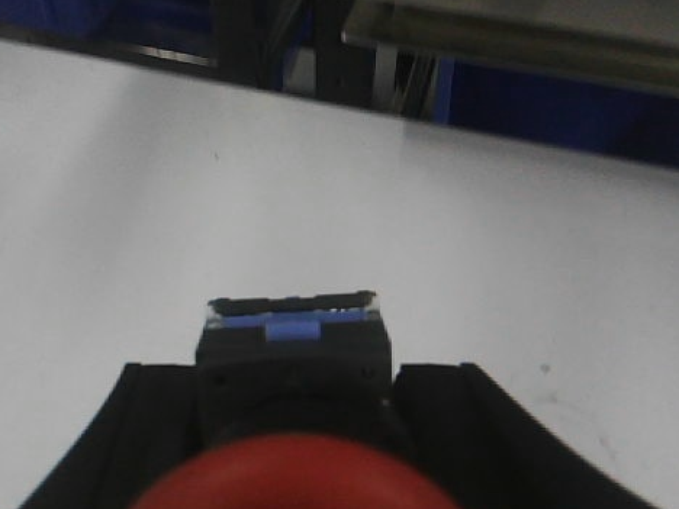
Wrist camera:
Input: From the surface at (499, 167), how far is the surface at (665, 466)?
Output: They're about 210 mm apart.
Input: Given the surface at (464, 322) and the surface at (140, 110), return the one closer to the camera.
Output: The surface at (464, 322) is closest.
Input: Roughly how far is the surface at (140, 110) from the surface at (245, 399) in the actual scene?
Output: Best guess: 455 mm.
